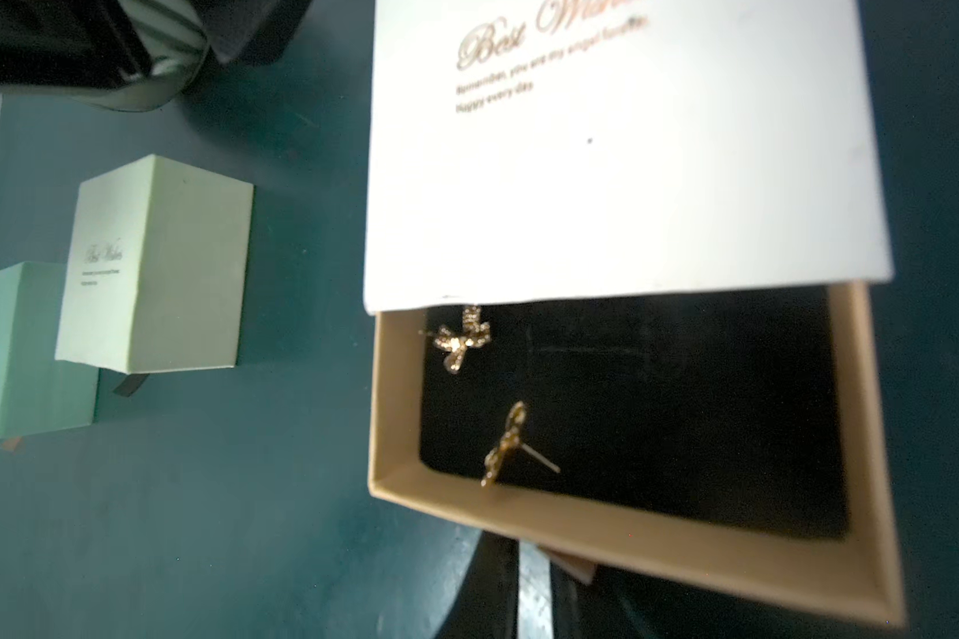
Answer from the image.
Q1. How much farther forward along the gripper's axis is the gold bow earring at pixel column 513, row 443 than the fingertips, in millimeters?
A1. ~16 millimeters

